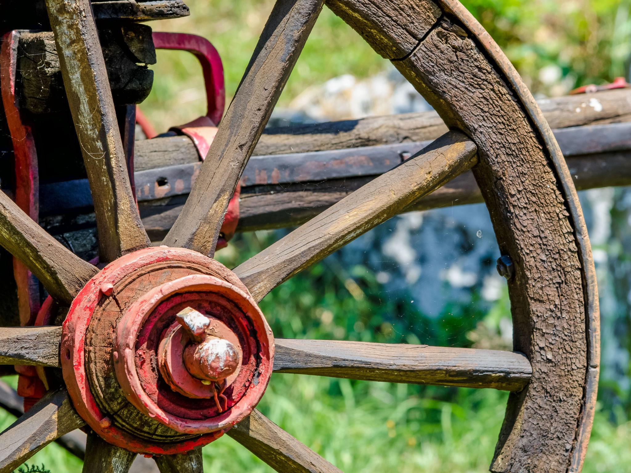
Question: Let me know whether the metal hub cap exceeds 10cm in width.
A) Yes
B) No
Answer: A)

Question: I'd like to know the width of the metal bolt head at (x=212, y=359).
A) 3.7cm
B) 2.3cm
C) 1.5cm
D) 6.0cm
Answer: D)

Question: distance the metal hub cap at (x=165, y=351) and the metal bolt head at (x=212, y=359)
A) 13.8cm
B) 6.4cm
C) 29.7cm
D) 3.0cm
Answer: B)

Question: Find the depth of the metal hub cap.
A) 117.5cm
B) 198.3cm
C) 334.9cm
D) 565.4cm
Answer: A)

